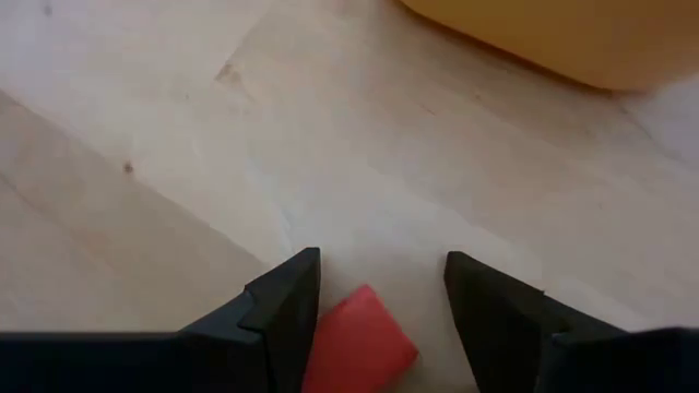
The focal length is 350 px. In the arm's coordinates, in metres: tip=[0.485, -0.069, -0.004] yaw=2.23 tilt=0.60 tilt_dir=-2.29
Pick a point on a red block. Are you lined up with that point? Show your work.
Red block: at (363, 350)
Going straight down, the gripper lands at: (385, 258)
Error right in the image ~ -0.006 m
Error up in the image ~ -0.026 m
Image right, in the arm's axes = (cos(yaw), sin(yaw)) = (cos(2.23), sin(2.23)) = (-0.612, 0.790)
Image up, in the arm's axes = (-sin(yaw), cos(yaw)) = (-0.790, -0.612)
Move = error right * image right + error up * image up = -0.006 * (-0.612, 0.790) + (-0.026) * (-0.790, -0.612) = (0.024, 0.011) m
New position = tip + move = (0.485, -0.069) + (0.024, 0.011) = (0.509, -0.058) m
Distance to move = sqrt(0.024**2 + 0.011**2) = 0.026 m
Lined up (within 0.02 m)? 0.026 >= 0.02, so no
